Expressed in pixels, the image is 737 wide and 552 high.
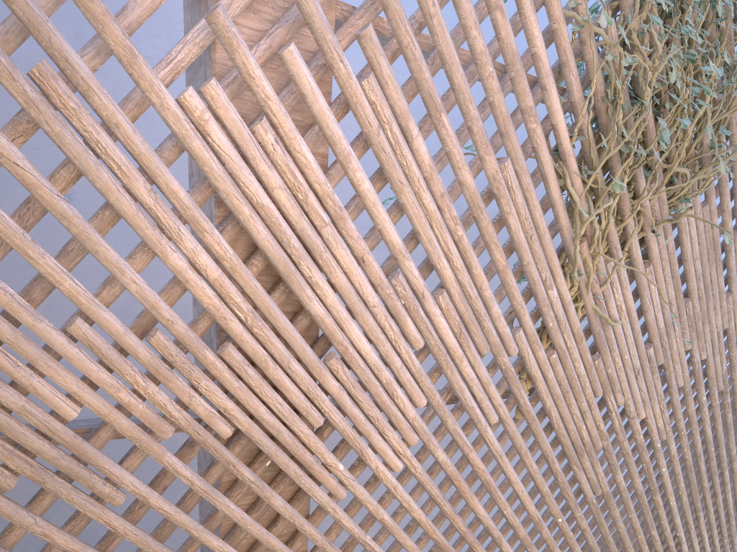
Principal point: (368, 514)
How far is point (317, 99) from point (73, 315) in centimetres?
58

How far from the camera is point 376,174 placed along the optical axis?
1266 mm

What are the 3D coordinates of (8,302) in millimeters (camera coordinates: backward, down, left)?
(-903, -323, 548)

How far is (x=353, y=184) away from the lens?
1.19 metres

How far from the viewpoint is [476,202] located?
1.37 meters

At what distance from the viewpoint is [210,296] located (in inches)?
42.7

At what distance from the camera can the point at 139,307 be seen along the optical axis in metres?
2.44

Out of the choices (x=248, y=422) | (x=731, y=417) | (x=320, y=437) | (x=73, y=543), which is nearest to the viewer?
(x=73, y=543)

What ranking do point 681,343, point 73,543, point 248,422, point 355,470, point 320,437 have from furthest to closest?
point 681,343, point 355,470, point 320,437, point 248,422, point 73,543

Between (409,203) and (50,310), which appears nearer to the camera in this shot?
(409,203)

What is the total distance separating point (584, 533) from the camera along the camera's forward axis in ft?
7.55

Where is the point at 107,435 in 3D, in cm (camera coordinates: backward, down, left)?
(-112, -15, 50)

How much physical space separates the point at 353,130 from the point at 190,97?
6.41ft

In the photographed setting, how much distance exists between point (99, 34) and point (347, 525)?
1032 millimetres

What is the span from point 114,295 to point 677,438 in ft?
7.86

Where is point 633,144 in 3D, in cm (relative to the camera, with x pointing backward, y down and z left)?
(-162, -101, -72)

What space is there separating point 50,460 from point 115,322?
0.26m

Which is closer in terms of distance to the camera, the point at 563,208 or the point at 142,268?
the point at 142,268

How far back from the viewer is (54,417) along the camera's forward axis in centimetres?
106

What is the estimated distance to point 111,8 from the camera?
2031 mm

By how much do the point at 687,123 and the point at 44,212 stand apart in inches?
59.5

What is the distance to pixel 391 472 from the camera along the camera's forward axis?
3.47 metres

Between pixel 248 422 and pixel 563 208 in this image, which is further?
pixel 563 208
